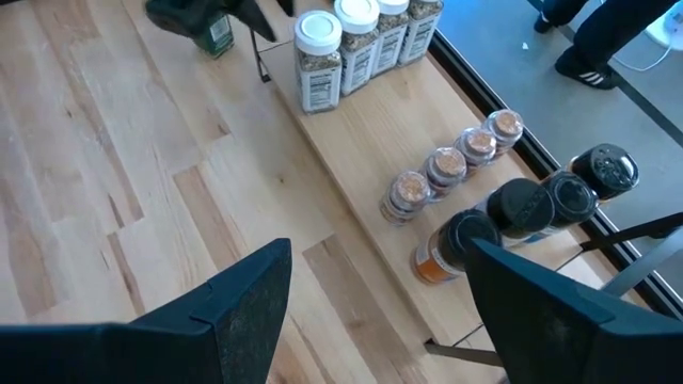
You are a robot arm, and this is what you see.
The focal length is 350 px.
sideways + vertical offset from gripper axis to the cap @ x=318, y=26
0.039 meters left, then 0.090 meters up
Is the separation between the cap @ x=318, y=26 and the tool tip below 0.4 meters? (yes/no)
yes
